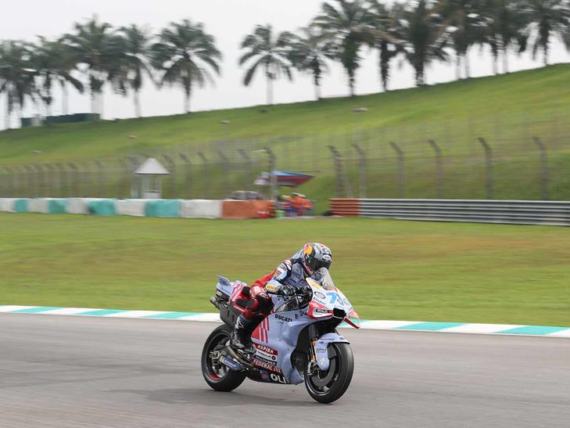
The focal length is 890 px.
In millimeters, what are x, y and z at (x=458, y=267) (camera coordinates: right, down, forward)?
(3683, 1128, 18969)

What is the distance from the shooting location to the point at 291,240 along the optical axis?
87.6 feet

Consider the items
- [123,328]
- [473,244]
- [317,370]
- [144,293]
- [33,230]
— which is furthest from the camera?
[33,230]

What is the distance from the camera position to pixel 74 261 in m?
22.5

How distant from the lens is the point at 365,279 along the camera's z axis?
58.2 feet

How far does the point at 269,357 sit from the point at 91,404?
1447 mm

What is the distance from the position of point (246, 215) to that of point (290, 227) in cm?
625

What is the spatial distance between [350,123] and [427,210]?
45.0 metres

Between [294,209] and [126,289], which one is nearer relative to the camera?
[126,289]

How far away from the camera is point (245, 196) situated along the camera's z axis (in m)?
39.8

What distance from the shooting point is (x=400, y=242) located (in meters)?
25.0

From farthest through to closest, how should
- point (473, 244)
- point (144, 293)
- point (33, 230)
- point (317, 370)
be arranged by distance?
point (33, 230) → point (473, 244) → point (144, 293) → point (317, 370)

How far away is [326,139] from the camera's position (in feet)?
164

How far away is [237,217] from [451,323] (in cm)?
2692

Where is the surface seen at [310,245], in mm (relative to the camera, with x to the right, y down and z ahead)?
(195, 237, 6756)

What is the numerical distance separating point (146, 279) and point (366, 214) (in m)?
19.0

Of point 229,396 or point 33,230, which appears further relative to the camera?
point 33,230

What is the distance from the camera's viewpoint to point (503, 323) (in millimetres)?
11915

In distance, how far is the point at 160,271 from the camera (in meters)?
20.2

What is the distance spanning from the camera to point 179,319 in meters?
12.9

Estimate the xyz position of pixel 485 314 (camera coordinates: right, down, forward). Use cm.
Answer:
(288, 145, 1284)

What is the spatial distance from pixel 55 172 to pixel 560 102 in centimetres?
3457

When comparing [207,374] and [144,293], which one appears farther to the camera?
[144,293]
